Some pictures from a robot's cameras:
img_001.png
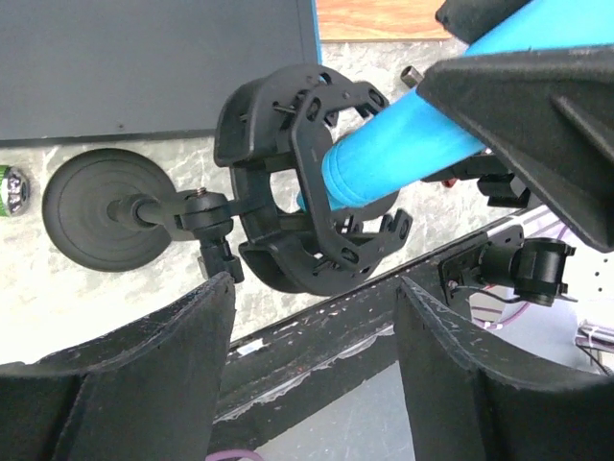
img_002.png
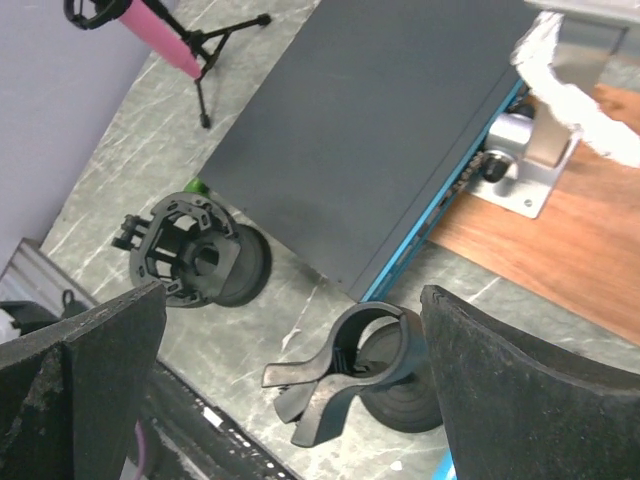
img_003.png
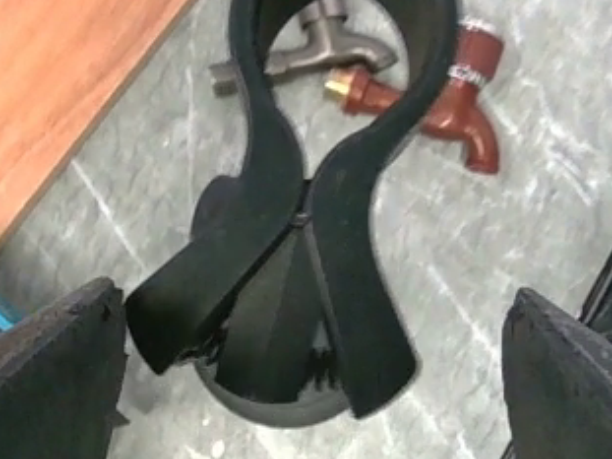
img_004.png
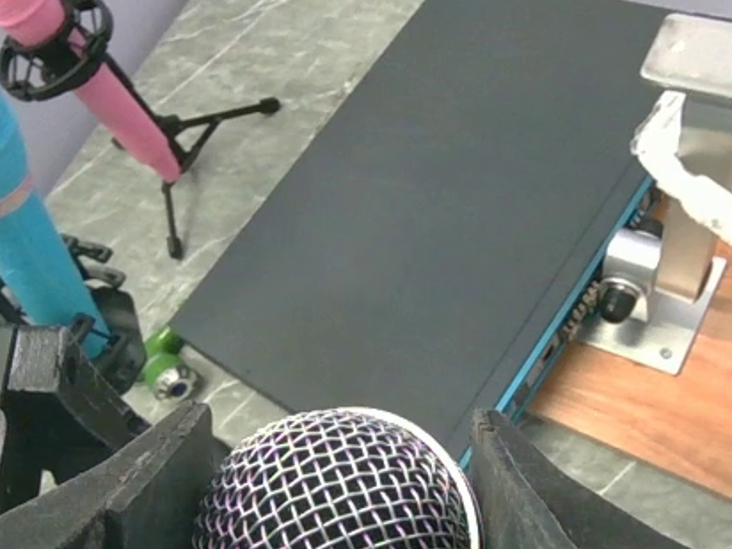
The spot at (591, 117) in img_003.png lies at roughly 496 millimeters from the camera.
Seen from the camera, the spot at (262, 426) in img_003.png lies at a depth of 462 millimeters.
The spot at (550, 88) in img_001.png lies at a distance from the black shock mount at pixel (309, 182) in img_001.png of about 91 millimeters.
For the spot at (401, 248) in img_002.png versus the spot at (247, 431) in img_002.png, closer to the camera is the spot at (401, 248) in img_002.png.
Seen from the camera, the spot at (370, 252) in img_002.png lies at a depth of 440 millimeters.
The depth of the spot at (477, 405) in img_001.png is 62 millimeters.
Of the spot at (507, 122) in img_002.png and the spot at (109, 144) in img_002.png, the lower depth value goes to the spot at (507, 122) in img_002.png.
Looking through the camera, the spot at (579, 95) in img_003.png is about 498 millimeters away.
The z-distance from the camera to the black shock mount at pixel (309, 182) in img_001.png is 168 millimeters.
